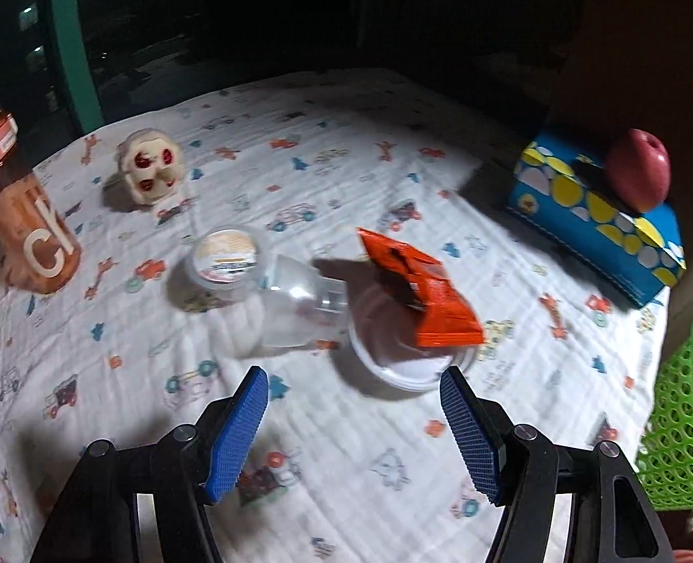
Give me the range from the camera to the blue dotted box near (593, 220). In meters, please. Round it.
approx. 0.24 m
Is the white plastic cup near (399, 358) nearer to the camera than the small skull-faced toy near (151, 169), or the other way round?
the white plastic cup
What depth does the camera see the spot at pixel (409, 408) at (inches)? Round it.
approx. 8 in
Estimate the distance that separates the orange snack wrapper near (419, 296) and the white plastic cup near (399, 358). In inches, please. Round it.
approx. 2 in
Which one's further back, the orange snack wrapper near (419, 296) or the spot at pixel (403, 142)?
the spot at pixel (403, 142)
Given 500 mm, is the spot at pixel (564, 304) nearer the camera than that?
yes
